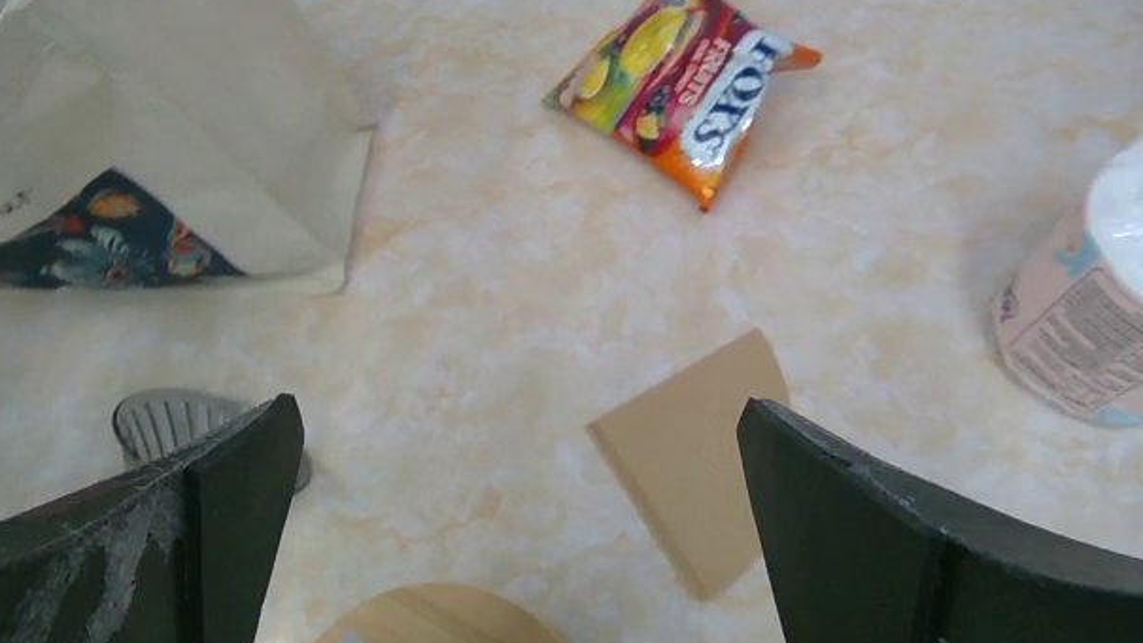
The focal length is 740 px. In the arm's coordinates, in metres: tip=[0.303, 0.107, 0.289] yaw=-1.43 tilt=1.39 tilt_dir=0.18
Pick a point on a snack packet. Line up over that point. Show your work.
Snack packet: pixel (675, 80)
Going straight down, the gripper lands at: (619, 610)
Gap right in the picture ≈ 0.057 m
Gap up in the picture ≈ 0.310 m
Picture right, in the arm's axes = (cos(yaw), sin(yaw)) = (cos(-1.43), sin(-1.43)) = (0.140, -0.990)
Picture up, in the arm's axes = (-sin(yaw), cos(yaw)) = (0.990, 0.140)
Move = gap right · picture right + gap up · picture up = 0.057 · (0.140, -0.990) + 0.310 · (0.990, 0.140) = (0.315, -0.013) m
Target = tip + move = (0.303, 0.107) + (0.315, -0.013) = (0.618, 0.094) m
Distance to move = √(0.315² + (-0.013)²) = 0.315 m
Already lined up (within 0.02 m)? 0.315 ≥ 0.02, so no
